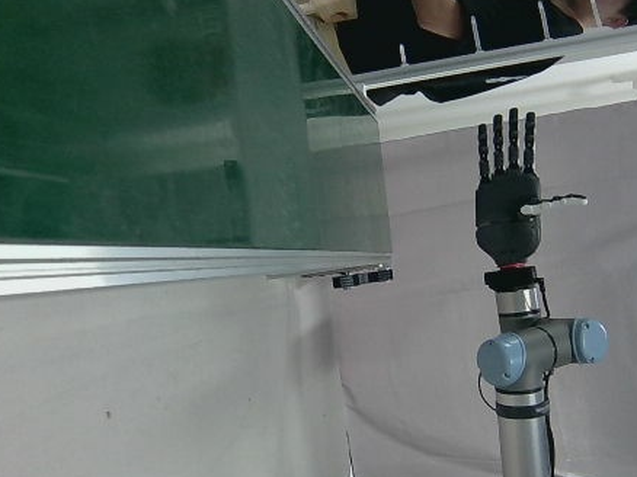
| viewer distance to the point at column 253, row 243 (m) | 0.52 |
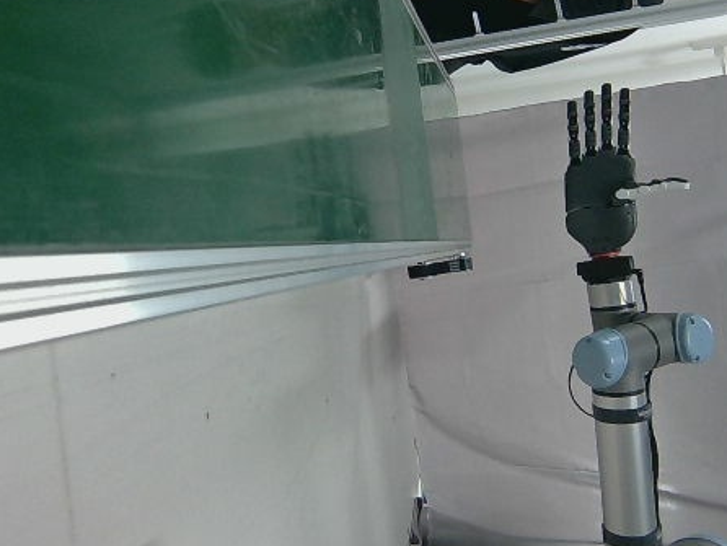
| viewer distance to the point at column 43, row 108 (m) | 0.16 |
